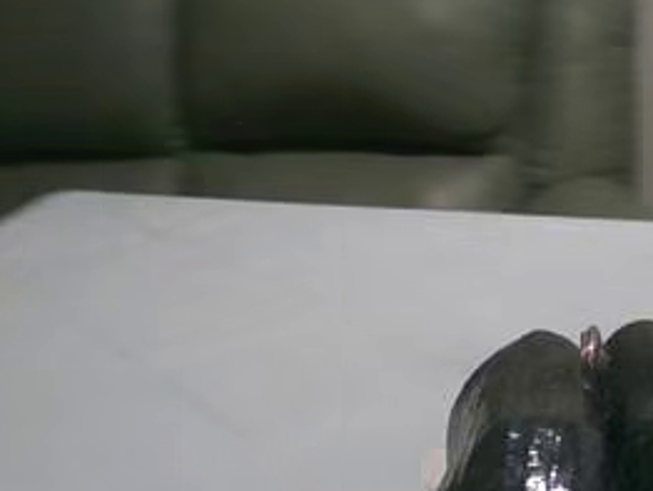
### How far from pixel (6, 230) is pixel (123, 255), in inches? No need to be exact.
It's about 5 in.

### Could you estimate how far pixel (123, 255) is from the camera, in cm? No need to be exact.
Its depth is about 85 cm.

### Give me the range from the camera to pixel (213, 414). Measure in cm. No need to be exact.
48 cm or so.

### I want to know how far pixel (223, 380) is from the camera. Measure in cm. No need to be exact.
Its depth is about 52 cm.

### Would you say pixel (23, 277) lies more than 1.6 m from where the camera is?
nope

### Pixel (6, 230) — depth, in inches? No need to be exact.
35 in, roughly.

